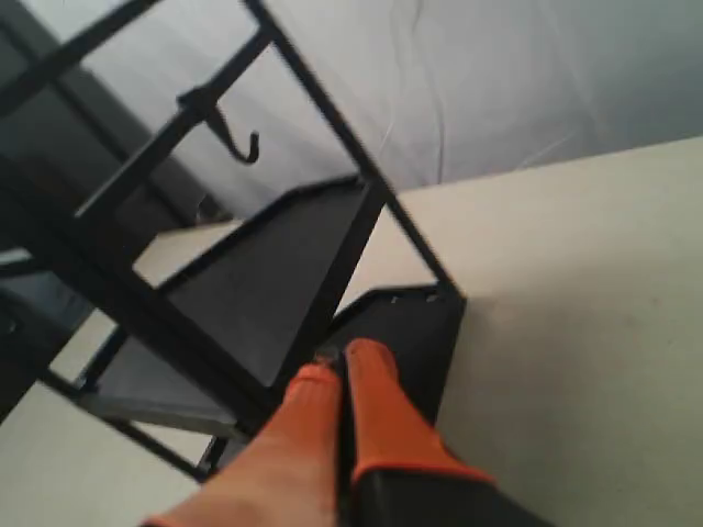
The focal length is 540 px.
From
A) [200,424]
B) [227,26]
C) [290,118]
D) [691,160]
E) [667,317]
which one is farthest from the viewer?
[290,118]

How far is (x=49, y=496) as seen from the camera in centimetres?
70.7

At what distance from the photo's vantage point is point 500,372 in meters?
0.460

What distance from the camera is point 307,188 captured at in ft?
1.559

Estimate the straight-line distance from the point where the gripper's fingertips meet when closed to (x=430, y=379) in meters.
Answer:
0.370

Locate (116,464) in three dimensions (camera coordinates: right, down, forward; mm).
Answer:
(-289, 277, 678)

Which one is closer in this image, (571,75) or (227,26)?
(571,75)

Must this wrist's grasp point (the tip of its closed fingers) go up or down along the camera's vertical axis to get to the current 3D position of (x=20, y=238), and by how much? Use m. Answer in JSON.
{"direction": "up", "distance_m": 0.033}

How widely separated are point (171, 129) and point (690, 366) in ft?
1.225

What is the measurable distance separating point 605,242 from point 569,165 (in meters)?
0.135

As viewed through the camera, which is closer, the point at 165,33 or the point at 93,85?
the point at 165,33

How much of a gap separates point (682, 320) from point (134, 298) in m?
0.381

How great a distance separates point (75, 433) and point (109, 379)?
0.484 m

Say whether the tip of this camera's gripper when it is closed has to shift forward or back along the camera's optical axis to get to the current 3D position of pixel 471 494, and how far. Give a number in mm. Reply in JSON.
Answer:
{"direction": "back", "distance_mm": 55}

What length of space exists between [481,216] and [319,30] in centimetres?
33.1

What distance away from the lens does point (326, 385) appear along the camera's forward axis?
9.5 cm

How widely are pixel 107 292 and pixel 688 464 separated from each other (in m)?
0.351

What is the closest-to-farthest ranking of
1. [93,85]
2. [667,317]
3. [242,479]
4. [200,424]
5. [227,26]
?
[242,479] → [200,424] → [667,317] → [227,26] → [93,85]

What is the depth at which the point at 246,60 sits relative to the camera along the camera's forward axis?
14.22 inches

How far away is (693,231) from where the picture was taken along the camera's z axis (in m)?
0.456

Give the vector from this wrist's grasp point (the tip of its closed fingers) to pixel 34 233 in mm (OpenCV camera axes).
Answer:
(-127, -35, 101)

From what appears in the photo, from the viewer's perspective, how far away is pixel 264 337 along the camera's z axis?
0.340 meters

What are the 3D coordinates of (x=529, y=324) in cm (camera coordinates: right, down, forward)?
(15.9, 7.3, 47.9)

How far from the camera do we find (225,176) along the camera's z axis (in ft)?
3.498

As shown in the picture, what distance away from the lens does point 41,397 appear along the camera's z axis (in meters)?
0.944

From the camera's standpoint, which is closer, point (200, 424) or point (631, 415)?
point (200, 424)

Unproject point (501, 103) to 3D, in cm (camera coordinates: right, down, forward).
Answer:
(19.3, -17.6, 69.3)
